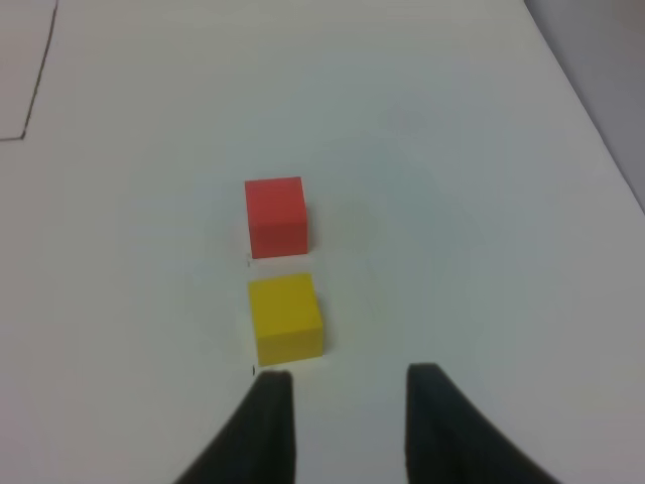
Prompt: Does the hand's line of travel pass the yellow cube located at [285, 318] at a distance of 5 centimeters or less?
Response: No

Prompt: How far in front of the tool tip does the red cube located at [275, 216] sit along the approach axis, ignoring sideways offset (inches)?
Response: Roughly 11.5 inches ahead of the tips.

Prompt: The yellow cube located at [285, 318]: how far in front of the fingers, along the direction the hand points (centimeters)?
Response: Around 22.4 centimeters forward.

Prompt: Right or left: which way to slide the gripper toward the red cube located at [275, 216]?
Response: Should be left.

